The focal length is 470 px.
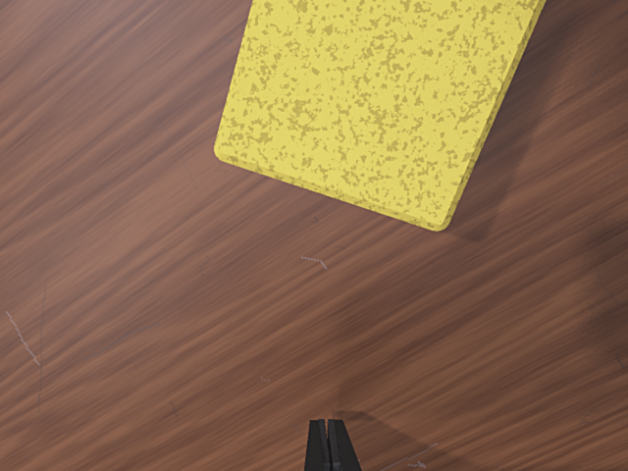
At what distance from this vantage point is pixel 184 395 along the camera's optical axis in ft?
0.522

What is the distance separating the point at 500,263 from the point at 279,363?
76 mm

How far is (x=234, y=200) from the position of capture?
0.458 feet

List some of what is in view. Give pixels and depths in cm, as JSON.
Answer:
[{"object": "sponge", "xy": [373, 97], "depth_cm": 9.8}]

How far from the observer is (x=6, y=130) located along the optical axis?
0.136 metres

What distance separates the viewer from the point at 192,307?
0.492 feet

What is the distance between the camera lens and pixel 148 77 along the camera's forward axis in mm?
131

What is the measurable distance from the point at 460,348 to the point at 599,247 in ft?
0.164

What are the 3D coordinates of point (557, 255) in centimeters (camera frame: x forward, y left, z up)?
(14.2, -7.2, -0.6)

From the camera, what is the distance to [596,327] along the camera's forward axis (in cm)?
14.7

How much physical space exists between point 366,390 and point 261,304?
4.5cm

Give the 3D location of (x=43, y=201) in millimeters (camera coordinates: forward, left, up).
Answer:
(142, 84, 11)

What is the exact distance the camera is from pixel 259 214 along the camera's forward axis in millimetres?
141

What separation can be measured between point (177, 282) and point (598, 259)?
0.127 m

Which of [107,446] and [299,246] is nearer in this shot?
[299,246]

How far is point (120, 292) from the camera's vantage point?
0.149 m

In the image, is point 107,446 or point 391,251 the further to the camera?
point 107,446
